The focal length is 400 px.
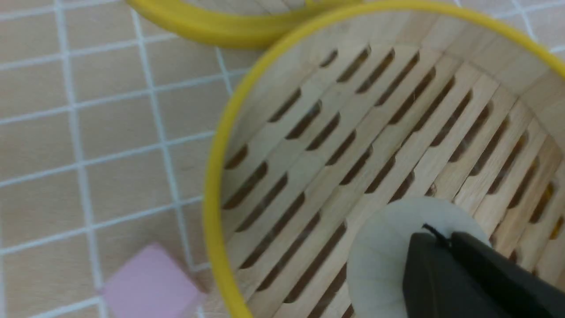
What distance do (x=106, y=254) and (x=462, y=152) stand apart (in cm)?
21.8

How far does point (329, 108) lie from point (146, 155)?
0.384ft

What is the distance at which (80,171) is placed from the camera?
0.792ft

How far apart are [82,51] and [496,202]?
0.914ft

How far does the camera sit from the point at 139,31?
28.2 cm

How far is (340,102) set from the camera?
0.797 feet

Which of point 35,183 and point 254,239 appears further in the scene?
point 35,183

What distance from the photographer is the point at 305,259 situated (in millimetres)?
205

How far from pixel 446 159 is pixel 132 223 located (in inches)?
7.46

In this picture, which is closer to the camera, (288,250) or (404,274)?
(404,274)

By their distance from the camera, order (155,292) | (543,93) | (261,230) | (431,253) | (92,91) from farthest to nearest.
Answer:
1. (92,91)
2. (543,93)
3. (261,230)
4. (155,292)
5. (431,253)

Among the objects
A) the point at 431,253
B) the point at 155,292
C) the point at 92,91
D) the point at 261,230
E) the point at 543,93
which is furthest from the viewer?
the point at 92,91

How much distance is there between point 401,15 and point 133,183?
0.612 ft

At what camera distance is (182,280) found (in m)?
0.188

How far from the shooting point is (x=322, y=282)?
0.663 ft

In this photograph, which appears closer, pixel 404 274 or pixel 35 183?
pixel 404 274

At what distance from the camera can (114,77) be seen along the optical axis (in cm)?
26.7

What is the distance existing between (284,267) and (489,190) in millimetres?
130

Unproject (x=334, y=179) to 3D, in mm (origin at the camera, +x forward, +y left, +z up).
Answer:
(224, -28, -8)

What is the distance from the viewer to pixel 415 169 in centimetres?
23.2

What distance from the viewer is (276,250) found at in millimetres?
205

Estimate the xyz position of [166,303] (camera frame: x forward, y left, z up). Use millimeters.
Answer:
(184, 54, -64)

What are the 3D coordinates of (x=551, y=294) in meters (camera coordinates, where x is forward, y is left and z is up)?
(0.081, -0.054, -0.027)
